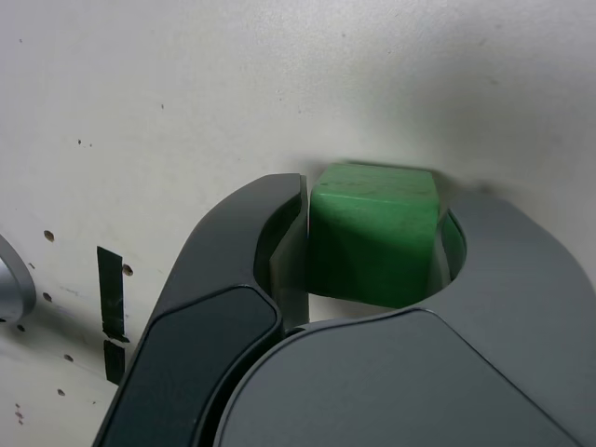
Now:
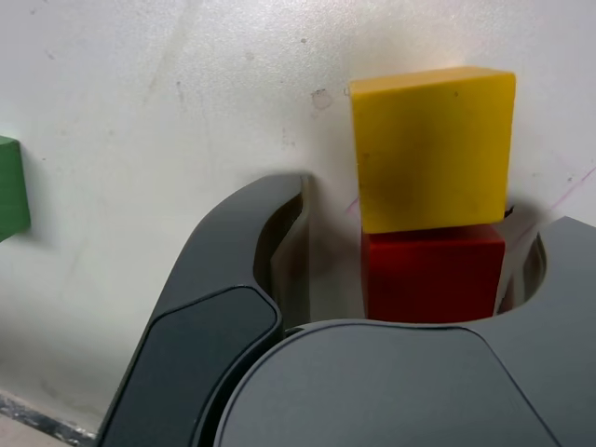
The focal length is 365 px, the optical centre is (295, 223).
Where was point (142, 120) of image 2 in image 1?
out of view
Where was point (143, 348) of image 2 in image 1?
on the gripper
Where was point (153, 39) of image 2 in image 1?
out of view
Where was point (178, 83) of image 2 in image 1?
out of view
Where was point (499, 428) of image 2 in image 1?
on the gripper
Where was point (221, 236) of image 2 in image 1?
on the gripper
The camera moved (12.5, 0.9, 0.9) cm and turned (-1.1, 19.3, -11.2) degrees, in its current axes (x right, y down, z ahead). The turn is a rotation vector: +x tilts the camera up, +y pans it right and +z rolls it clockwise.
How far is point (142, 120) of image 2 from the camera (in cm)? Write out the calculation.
In image 1: out of view, so can't triangulate
Estimated depth ≈ 13.4 cm
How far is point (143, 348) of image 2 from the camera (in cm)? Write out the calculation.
In image 1: it moves with the camera, so can't triangulate
Estimated depth ≈ 6.6 cm
